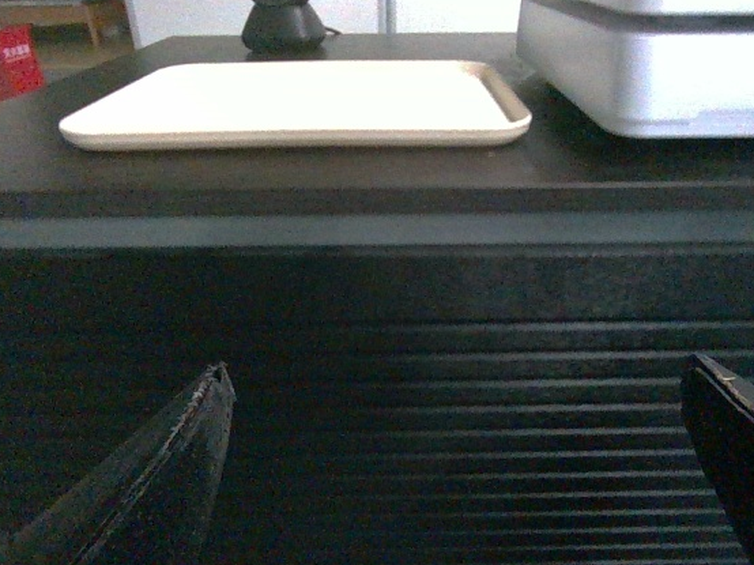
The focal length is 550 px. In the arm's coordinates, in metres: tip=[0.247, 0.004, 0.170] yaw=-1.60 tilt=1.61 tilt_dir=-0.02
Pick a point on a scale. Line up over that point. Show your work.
Scale: pixel (663, 57)
Where the gripper would land: (442, 538)
Offset right in the picture ≈ 0.127 m
Offset up in the picture ≈ 0.226 m
Picture right, in the arm's axes = (cos(yaw), sin(yaw)) = (cos(-1.60), sin(-1.60)) = (-0.029, -1.000)
Picture up, in the arm's axes = (-sin(yaw), cos(yaw)) = (1.000, -0.029)
Move = offset right * picture right + offset up * picture up = 0.127 * (-0.029, -1.000) + 0.226 * (1.000, -0.029) = (0.222, -0.134) m
Goal = tip + move = (0.247, 0.004) + (0.222, -0.134) = (0.469, -0.130) m
Distance to move = sqrt(0.222^2 + (-0.134)^2) = 0.259 m
Lined up before moving (within 0.02 m)? 0.259 >= 0.02, so no
